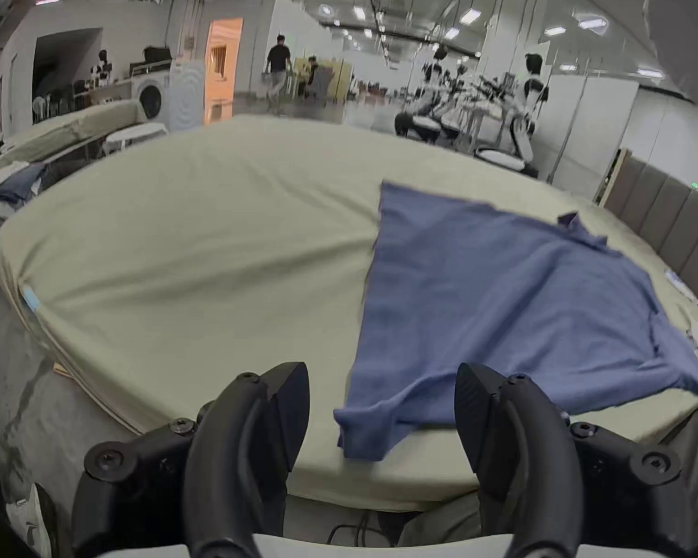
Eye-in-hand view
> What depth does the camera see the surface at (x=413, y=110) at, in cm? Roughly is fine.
338cm from the camera.
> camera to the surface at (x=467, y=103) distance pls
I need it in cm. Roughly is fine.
Looks like 359cm.
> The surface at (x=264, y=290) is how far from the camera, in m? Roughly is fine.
Maybe 0.24m.
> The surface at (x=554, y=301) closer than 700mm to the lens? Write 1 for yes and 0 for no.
1
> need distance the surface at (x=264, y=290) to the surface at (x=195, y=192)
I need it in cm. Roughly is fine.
approx 27cm
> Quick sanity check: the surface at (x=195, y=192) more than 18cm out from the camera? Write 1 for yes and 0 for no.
1
